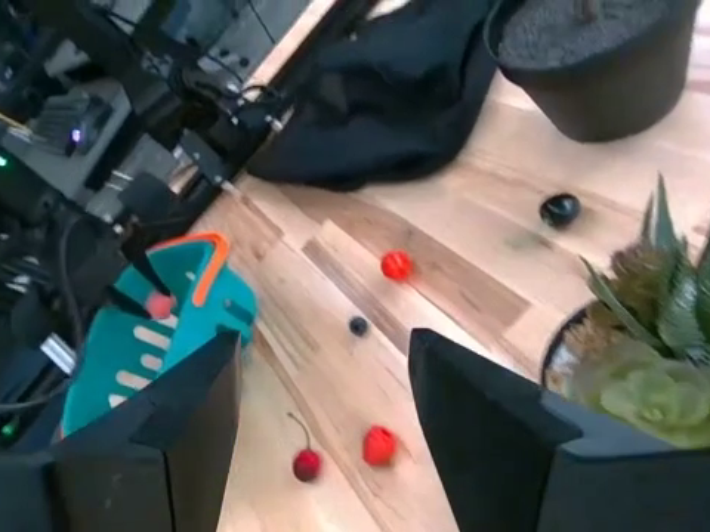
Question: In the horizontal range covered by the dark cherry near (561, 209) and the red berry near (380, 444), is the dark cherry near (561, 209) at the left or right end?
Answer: right

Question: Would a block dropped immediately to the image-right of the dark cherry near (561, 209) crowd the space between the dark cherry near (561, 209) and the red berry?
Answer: no

